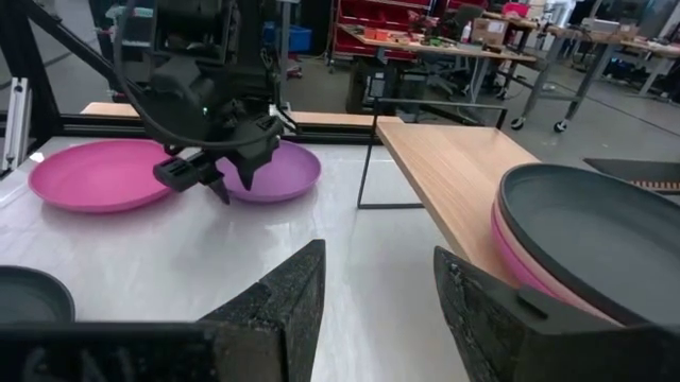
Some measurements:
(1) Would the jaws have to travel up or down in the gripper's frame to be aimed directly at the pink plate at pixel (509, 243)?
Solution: down
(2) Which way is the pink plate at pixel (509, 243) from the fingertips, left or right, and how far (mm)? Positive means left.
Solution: -106
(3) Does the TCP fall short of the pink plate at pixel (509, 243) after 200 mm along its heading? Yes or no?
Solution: No
